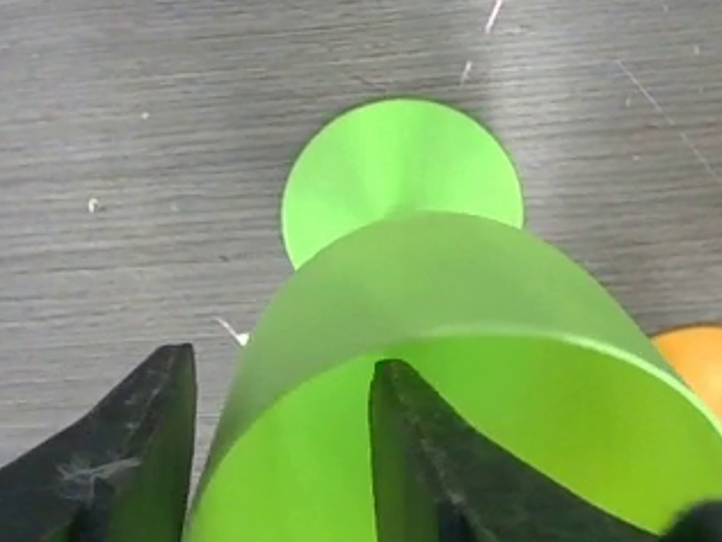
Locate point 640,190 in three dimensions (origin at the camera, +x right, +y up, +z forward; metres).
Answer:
(0.085, 0.024, 0.280)

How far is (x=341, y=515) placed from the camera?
0.581ft

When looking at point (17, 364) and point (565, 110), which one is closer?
point (565, 110)

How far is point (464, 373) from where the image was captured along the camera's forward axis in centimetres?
18.6

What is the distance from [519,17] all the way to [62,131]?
0.14 m

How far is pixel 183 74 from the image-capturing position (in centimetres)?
26.6

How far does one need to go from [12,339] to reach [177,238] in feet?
0.23

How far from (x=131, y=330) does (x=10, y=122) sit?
78mm

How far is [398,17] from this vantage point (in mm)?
261

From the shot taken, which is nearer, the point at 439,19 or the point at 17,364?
the point at 439,19

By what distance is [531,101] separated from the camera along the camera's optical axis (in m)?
0.27

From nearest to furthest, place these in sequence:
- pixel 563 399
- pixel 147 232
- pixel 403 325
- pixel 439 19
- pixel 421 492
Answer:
pixel 421 492 → pixel 403 325 → pixel 563 399 → pixel 439 19 → pixel 147 232

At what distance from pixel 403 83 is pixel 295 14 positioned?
0.123 ft

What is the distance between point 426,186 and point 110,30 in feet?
0.35

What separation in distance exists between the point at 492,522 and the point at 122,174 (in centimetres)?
22.1

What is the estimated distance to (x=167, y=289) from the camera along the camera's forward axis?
29.1cm

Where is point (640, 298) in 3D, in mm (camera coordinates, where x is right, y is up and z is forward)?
(88, -9, 292)

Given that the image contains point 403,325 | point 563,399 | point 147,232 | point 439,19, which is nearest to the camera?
point 403,325

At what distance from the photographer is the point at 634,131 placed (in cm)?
27.3

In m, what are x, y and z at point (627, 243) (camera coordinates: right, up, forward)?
(0.082, 0.009, 0.286)

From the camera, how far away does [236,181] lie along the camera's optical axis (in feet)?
0.91

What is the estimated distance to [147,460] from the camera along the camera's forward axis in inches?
3.83

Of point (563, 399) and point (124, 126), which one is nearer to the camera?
point (563, 399)
